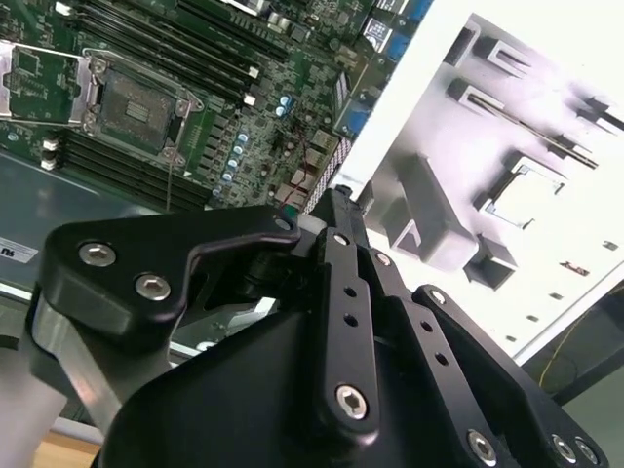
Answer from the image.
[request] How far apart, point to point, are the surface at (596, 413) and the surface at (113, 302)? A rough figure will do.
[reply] about 227 centimetres
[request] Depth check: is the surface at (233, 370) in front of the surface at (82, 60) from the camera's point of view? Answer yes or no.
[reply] yes
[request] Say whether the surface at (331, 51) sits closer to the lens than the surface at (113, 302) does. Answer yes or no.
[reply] no
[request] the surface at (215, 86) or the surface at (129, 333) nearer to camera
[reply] the surface at (129, 333)
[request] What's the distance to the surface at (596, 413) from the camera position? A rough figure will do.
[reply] about 172 centimetres
